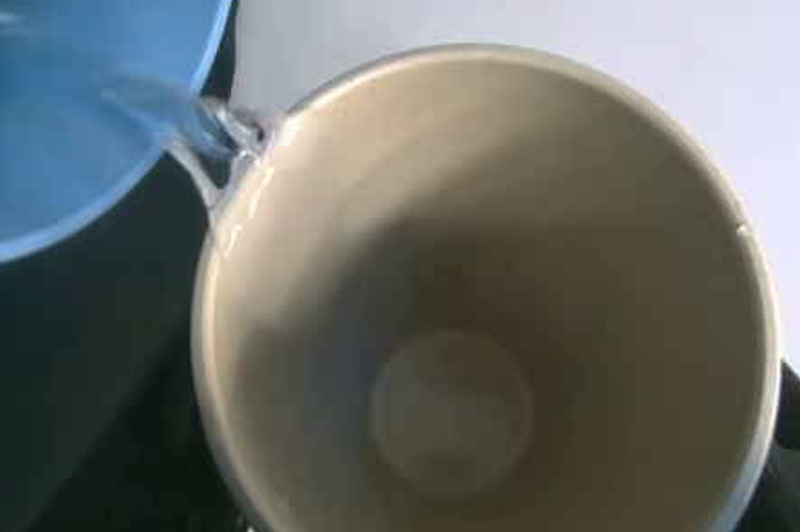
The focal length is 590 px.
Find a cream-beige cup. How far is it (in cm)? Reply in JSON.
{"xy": [600, 284], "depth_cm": 11.0}
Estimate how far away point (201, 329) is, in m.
0.072
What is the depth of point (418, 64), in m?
0.081
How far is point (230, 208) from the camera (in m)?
0.074
